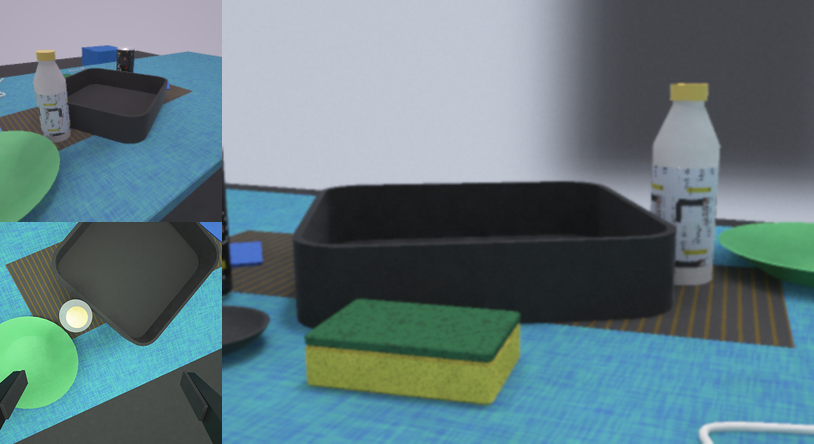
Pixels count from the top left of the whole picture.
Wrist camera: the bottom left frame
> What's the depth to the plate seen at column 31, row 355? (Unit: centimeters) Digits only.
38.9
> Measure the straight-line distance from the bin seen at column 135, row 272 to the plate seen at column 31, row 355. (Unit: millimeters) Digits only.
308
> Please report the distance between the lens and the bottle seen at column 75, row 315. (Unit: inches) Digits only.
9.6
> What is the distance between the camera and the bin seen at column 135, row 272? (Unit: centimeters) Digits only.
41.9
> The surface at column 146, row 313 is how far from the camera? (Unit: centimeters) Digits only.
43.8
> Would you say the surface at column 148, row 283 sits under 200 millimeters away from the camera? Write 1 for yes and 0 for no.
0
